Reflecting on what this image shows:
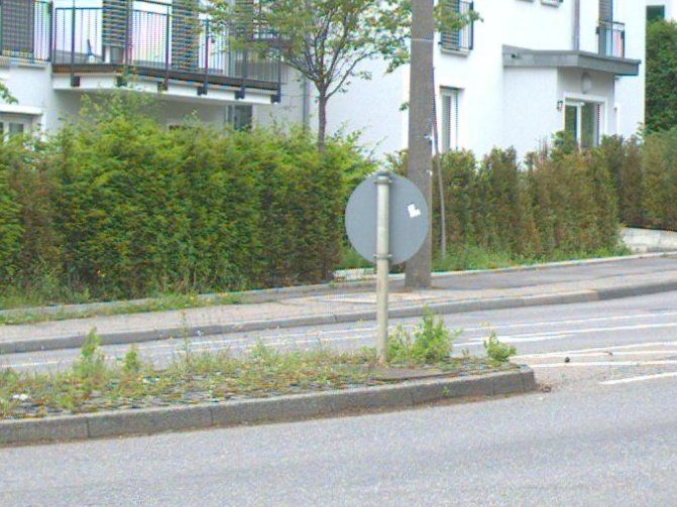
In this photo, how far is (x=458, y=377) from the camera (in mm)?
21776

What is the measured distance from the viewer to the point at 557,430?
64.1ft

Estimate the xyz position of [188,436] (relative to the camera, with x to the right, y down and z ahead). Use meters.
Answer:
(-0.81, 0.99, 18.83)

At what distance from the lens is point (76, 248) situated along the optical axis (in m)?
35.7

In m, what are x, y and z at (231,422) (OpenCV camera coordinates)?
(-0.59, 0.93, 19.20)

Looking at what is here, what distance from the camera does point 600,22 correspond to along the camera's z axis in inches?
2593

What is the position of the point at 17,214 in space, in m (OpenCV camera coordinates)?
(-3.21, -0.39, 34.78)

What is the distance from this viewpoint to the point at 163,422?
18.8 meters

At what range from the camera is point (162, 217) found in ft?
121

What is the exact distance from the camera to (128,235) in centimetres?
3638

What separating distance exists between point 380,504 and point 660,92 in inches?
2119

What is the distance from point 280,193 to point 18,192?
491 cm

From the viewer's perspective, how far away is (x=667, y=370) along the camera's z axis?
969 inches

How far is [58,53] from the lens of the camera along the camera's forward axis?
48.8 m
